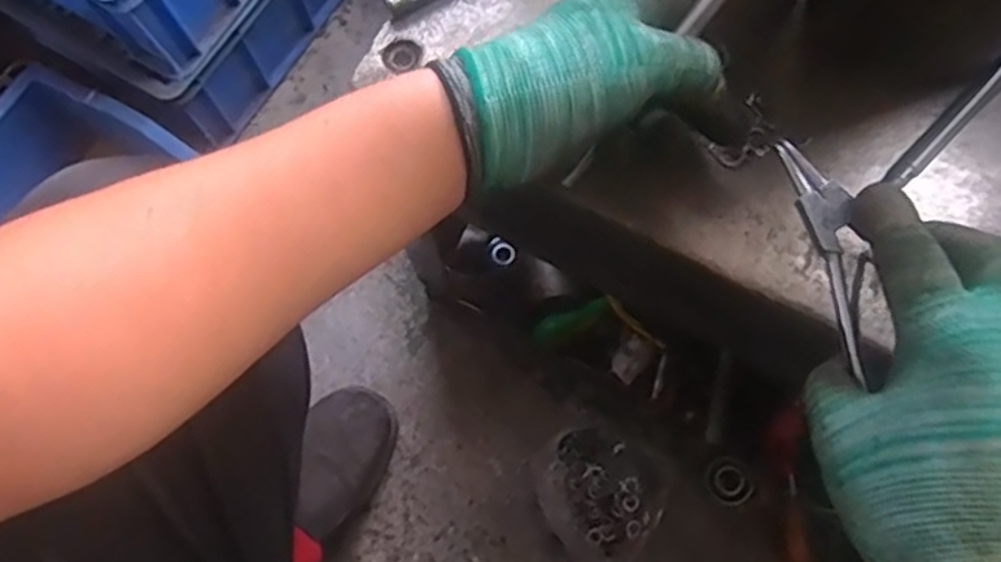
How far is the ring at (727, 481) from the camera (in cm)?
76.5
